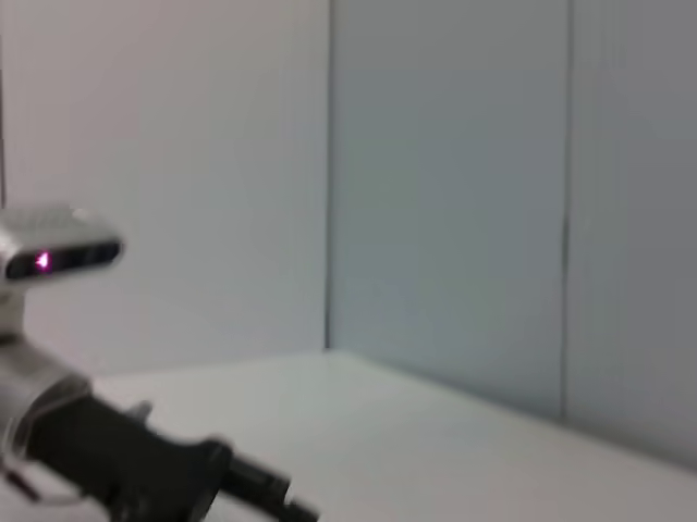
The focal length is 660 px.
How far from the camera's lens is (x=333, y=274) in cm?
93.5

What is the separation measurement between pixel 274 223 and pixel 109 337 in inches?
9.89

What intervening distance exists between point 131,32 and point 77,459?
0.584 metres

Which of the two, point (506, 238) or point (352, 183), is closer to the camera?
point (506, 238)

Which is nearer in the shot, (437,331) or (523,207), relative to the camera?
(523,207)

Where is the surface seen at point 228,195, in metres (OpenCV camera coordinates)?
(-0.163, -0.086, 0.841)

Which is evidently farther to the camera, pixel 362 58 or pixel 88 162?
pixel 362 58

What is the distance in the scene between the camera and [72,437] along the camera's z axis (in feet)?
1.038

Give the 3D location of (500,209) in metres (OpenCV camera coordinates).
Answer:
(0.152, -0.056, 0.692)

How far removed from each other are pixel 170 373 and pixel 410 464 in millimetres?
388

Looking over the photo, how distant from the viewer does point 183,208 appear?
810 mm

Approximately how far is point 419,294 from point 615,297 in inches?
10.28

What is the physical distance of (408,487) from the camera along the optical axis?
0.483 m

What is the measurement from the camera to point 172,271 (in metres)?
0.811

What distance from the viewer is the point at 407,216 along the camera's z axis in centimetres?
80.7

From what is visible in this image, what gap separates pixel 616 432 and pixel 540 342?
0.109m

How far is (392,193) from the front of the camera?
2.708ft

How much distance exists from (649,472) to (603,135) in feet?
0.935

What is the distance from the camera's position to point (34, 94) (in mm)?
708

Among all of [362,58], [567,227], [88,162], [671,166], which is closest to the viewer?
[671,166]

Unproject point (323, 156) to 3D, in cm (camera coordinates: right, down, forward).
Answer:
(-4.4, -14.8, 91.5)

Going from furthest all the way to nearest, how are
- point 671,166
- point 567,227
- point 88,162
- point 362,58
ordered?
point 362,58 → point 88,162 → point 567,227 → point 671,166

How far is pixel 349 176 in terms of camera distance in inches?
35.18
